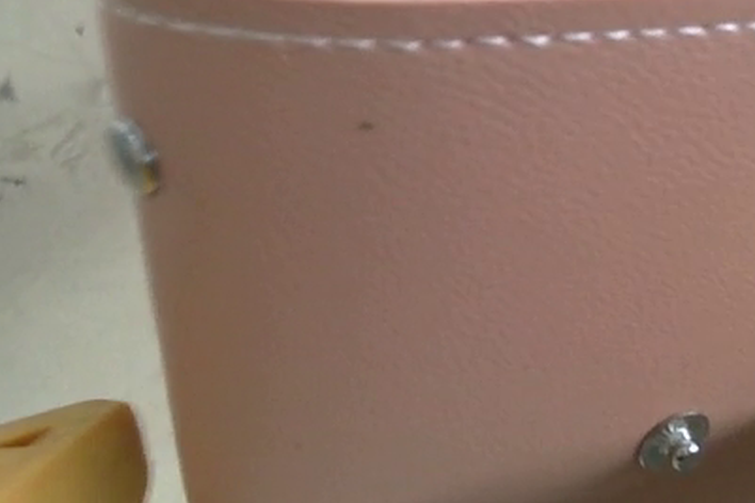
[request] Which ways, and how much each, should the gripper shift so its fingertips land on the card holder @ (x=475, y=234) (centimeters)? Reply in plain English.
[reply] The hand-frame displacement from the fingertips to the card holder @ (x=475, y=234) is 0.1 centimeters to the left, 3.9 centimeters up and 1.6 centimeters back.
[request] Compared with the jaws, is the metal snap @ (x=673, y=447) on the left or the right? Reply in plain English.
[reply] Relative to the gripper, the metal snap @ (x=673, y=447) is on the right.
